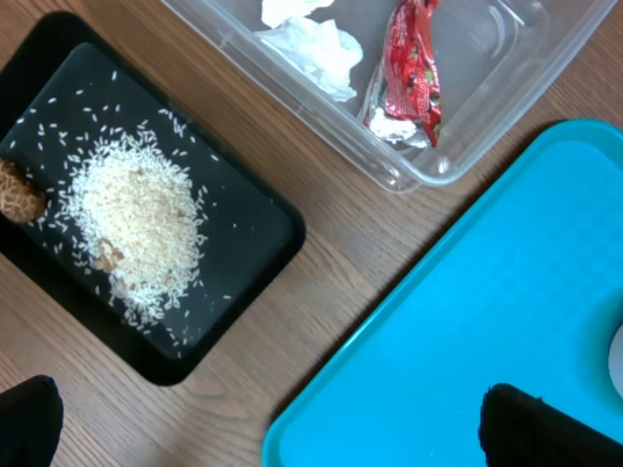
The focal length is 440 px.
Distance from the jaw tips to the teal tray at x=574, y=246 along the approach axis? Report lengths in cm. 26.4 centimeters
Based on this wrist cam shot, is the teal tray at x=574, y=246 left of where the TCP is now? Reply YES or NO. NO
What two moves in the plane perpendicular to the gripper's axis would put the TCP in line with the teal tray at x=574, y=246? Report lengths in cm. right 25.6 centimeters / down 9.1 centimeters
